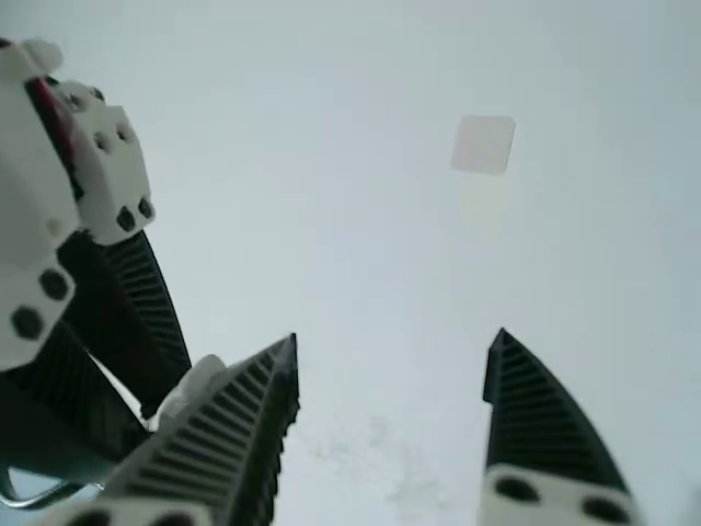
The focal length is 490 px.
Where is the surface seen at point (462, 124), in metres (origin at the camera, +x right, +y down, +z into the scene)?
(0.109, -0.133, 0.473)

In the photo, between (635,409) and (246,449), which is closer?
(246,449)

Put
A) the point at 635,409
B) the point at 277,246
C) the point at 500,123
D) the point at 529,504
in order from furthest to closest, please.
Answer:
the point at 277,246, the point at 500,123, the point at 635,409, the point at 529,504

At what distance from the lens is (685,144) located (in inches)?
16.00

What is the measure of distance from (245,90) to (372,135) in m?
0.167

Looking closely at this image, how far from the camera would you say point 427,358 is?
19.25 inches

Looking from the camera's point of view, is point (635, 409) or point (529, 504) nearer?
point (529, 504)

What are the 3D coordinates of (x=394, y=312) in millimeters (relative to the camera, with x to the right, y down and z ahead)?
(47, 50, 501)

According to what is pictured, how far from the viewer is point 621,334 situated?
1.390 feet

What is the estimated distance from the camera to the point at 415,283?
493 mm

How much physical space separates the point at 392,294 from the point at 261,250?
16.2cm

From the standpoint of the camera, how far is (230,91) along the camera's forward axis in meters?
0.574

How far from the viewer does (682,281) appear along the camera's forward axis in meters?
0.404

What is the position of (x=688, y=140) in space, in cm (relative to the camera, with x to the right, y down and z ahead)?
(27.8, -10.1, 40.5)

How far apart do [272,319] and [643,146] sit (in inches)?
15.59

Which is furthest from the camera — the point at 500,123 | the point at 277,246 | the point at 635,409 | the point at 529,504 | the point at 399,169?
the point at 277,246

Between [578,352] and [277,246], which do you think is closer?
[578,352]

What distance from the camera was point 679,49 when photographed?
1.344 feet

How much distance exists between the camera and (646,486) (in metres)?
0.413

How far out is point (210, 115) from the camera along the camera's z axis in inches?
22.98

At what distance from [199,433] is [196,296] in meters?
0.527

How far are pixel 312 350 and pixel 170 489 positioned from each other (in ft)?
1.507

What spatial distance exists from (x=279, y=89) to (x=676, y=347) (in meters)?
0.455
